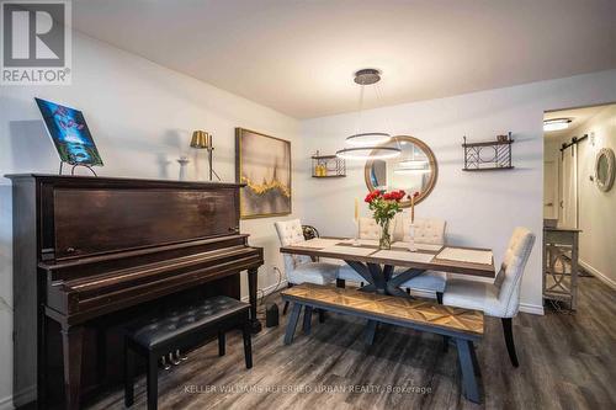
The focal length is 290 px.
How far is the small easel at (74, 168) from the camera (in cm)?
208.6
